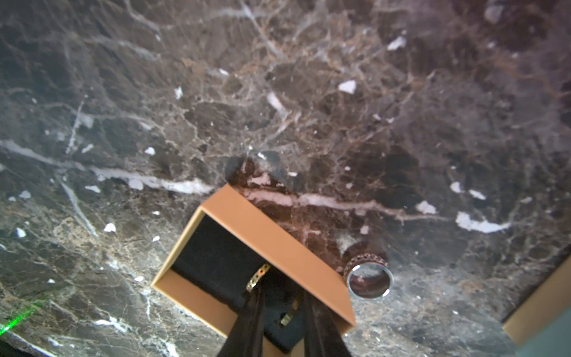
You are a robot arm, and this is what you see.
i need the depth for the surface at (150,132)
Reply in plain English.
9.6 cm from the camera.

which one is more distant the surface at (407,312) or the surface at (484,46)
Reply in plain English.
It would be the surface at (407,312).

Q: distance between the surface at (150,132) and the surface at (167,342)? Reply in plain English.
It comes to 14.1 cm.

